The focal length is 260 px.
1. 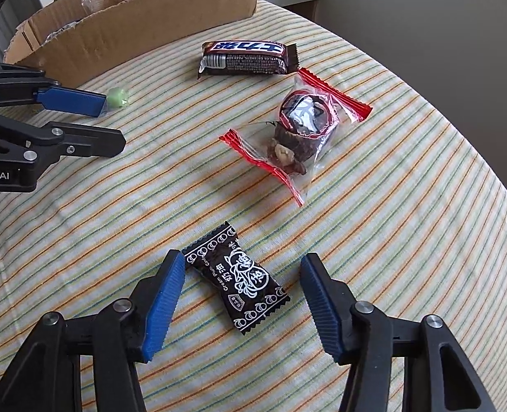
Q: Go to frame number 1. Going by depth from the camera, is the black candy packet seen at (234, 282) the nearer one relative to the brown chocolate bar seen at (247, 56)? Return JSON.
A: {"answer": true}
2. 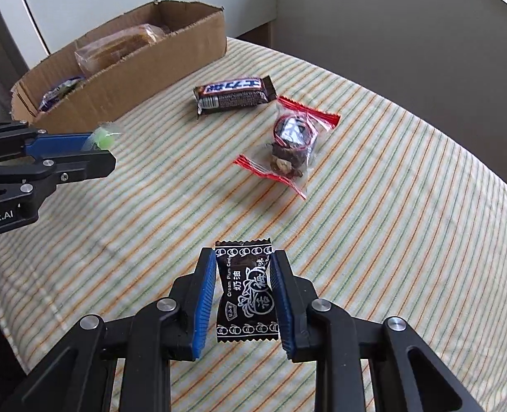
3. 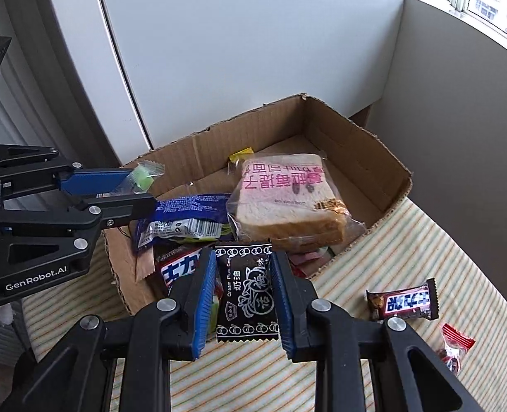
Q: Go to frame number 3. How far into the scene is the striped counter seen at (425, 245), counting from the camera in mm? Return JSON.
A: {"answer_mm": 228}
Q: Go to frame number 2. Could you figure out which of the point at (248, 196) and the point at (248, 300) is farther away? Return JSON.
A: {"answer": "point at (248, 196)"}
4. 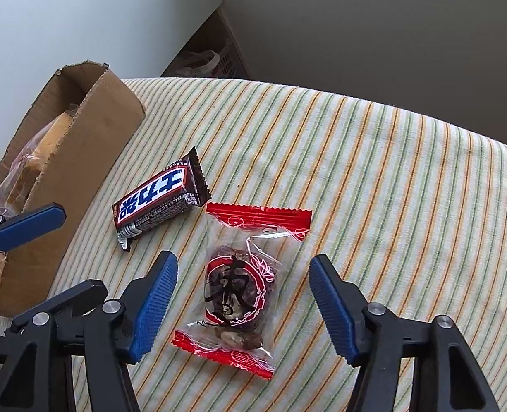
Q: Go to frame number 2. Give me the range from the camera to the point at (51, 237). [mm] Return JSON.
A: {"answer_mm": 164}
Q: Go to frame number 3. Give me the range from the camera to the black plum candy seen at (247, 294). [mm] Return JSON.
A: {"answer_mm": 109}
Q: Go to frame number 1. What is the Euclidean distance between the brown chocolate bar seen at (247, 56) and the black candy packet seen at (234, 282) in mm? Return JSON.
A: {"answer_mm": 150}
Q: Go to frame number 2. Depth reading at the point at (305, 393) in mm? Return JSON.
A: {"answer_mm": 118}
